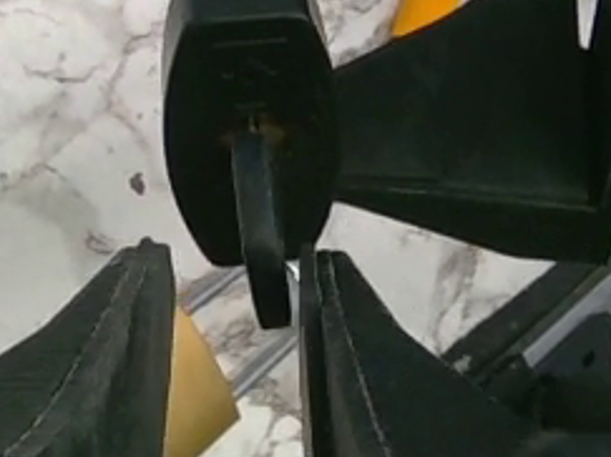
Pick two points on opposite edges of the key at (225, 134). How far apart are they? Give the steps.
Physical span ≈ 2.8 cm
Opposite edges: (164, 134), (338, 134)
Span in pixels = 338 - 164 = 174 px
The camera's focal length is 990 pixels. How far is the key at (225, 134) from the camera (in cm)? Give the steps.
Depth = focal length * physical span / span in pixels = 990 * 2.8 / 174 = 15.9 cm
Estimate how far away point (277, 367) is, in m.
0.433
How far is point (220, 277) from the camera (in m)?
0.423
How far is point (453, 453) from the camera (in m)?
0.073
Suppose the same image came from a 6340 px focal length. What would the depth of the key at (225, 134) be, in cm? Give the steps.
Depth = focal length * physical span / span in pixels = 6340 * 2.8 / 174 = 102.0 cm
